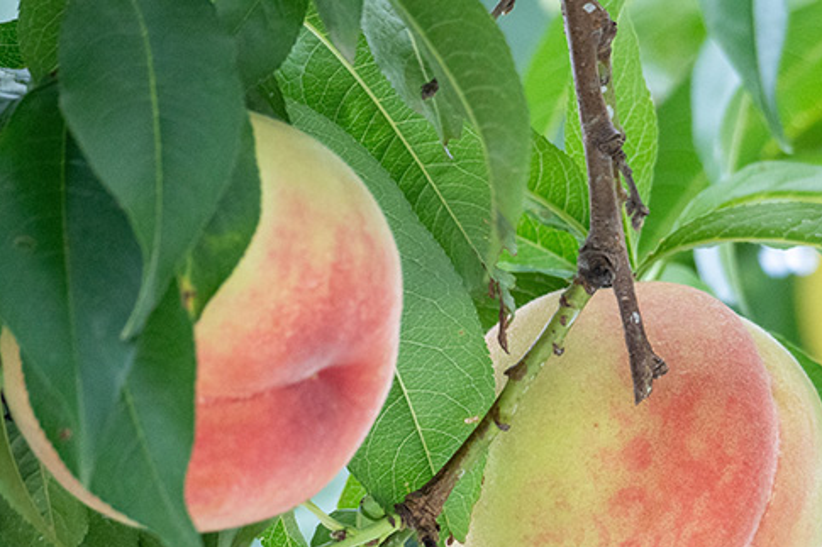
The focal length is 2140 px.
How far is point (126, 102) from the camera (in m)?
0.32
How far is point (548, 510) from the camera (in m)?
0.41
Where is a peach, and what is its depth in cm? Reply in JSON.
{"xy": [280, 344], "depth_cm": 34.5}
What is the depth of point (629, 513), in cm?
40.5
